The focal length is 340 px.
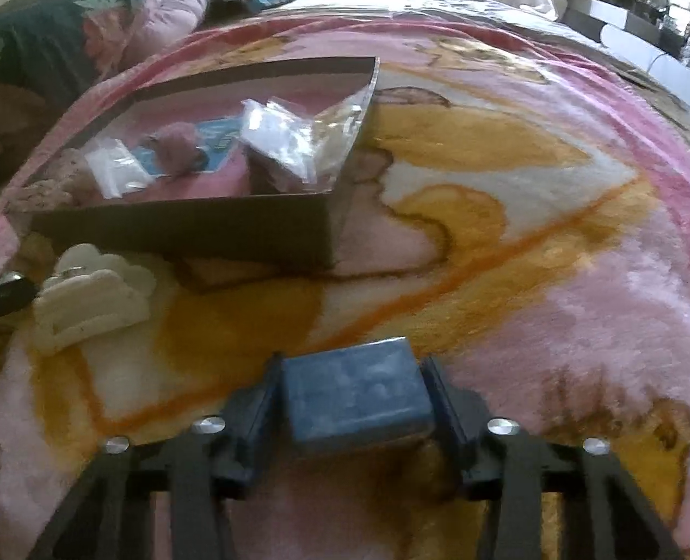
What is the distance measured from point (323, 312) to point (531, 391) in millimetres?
89

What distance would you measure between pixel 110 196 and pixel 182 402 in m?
0.158

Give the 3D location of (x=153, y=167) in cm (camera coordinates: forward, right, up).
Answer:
(22.4, -15.3, 9.0)

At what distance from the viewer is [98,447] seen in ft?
0.315

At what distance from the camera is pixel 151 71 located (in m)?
0.459

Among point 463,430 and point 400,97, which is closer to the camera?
point 463,430

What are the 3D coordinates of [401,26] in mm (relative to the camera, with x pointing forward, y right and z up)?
(464, 97, 452)

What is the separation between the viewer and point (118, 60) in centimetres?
45.1

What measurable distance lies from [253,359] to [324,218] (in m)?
0.062

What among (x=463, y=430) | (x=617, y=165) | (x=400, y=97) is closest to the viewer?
(x=463, y=430)

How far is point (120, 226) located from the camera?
14.9 centimetres

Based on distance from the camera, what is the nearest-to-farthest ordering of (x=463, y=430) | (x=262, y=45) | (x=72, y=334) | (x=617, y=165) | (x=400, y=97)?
(x=463, y=430) → (x=72, y=334) → (x=617, y=165) → (x=400, y=97) → (x=262, y=45)

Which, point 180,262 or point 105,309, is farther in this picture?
point 180,262

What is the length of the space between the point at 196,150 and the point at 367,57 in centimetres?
17.9

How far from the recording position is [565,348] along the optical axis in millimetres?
116

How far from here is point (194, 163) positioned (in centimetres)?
20.7

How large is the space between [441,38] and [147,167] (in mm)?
491

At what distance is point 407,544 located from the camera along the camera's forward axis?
78 millimetres

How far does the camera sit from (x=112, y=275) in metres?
0.123

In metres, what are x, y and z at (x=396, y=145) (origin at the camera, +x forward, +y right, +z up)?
(0.216, 0.035, 0.093)

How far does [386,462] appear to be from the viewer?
9.7cm

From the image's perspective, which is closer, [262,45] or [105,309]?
[105,309]

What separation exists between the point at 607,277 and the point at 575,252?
0.023m
